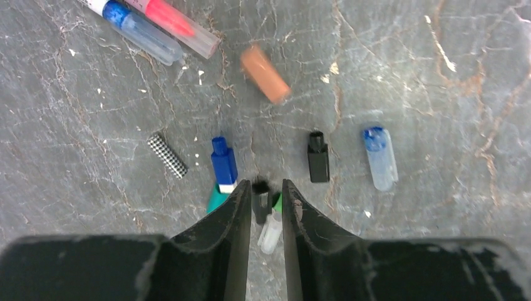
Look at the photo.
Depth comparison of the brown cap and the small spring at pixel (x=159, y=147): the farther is the small spring.
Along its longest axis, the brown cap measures 3.4cm.
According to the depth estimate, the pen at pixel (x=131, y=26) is 14.6cm from the camera.
